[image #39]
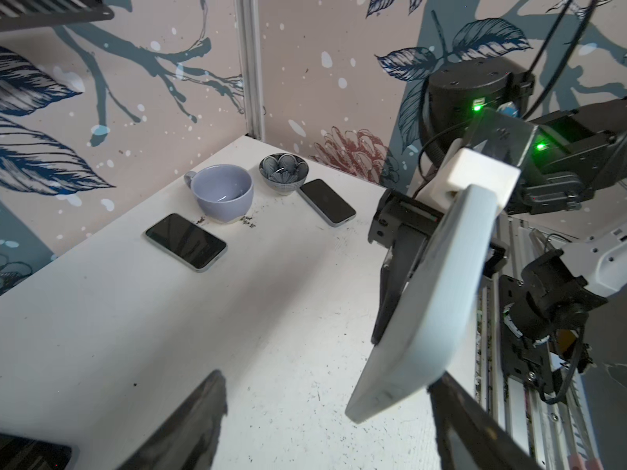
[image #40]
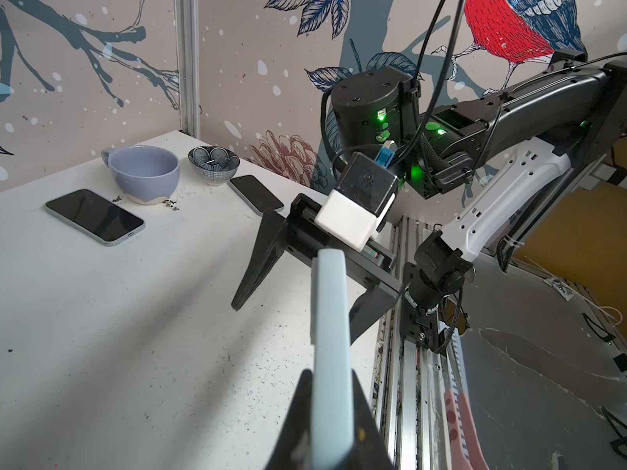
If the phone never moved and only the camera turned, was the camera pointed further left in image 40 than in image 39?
No
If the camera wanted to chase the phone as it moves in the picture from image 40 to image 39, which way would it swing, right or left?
Right
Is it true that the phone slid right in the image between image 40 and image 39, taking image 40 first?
Yes
